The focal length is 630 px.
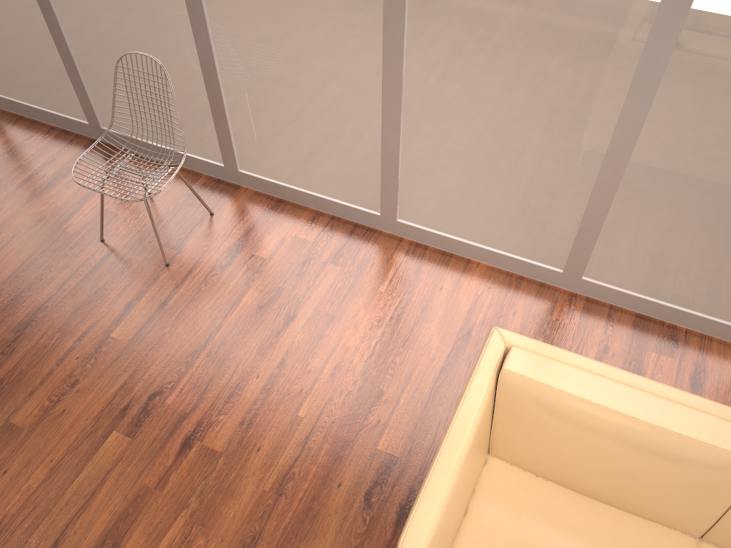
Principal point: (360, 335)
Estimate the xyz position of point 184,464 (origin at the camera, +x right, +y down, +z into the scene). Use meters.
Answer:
(-0.77, 0.57, 2.75)

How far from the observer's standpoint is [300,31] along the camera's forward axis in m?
2.83

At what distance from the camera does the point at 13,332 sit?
3.20 m

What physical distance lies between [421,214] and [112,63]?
1929 mm

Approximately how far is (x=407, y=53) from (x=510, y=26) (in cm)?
47

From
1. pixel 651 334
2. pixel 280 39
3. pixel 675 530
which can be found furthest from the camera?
pixel 651 334

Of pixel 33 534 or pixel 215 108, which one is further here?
pixel 215 108

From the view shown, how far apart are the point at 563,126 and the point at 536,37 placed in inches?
15.3

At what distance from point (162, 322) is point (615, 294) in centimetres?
230

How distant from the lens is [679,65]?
225cm

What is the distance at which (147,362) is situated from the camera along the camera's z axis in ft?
10.1

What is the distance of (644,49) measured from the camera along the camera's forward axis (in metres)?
2.26

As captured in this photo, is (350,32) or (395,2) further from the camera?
(350,32)

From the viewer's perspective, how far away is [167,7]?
10.0 ft

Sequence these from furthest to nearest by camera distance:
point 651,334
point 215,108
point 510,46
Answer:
point 215,108, point 651,334, point 510,46

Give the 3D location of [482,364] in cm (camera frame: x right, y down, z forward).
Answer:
(40, 10, 209)

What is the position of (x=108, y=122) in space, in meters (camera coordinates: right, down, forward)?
(-1.57, -1.33, 3.93)

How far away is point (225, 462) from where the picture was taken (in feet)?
9.06

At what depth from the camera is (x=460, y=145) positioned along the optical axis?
9.57ft

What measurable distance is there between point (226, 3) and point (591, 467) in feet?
8.30

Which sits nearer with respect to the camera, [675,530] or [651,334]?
[675,530]

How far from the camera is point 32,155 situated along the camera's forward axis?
404 centimetres

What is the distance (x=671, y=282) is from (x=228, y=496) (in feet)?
7.39
